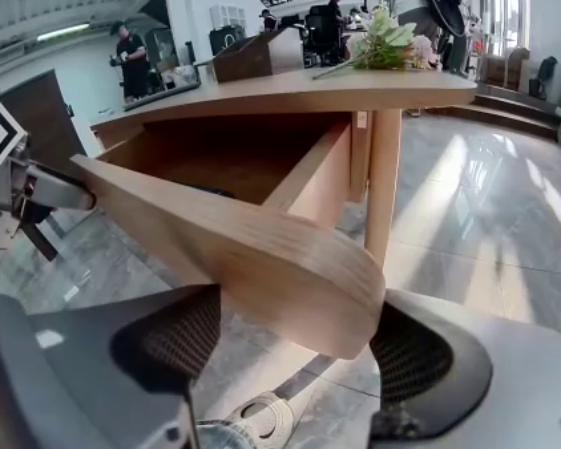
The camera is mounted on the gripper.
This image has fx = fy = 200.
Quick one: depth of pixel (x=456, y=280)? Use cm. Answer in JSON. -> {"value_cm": 40.3}
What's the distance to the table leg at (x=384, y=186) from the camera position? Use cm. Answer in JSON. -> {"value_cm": 20.4}
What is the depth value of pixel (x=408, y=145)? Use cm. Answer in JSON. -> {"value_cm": 93.2}
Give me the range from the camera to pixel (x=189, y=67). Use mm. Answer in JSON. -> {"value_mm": 2635}
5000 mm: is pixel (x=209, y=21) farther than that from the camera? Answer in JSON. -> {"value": false}
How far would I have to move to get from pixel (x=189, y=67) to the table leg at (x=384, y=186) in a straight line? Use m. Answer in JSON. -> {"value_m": 3.955}
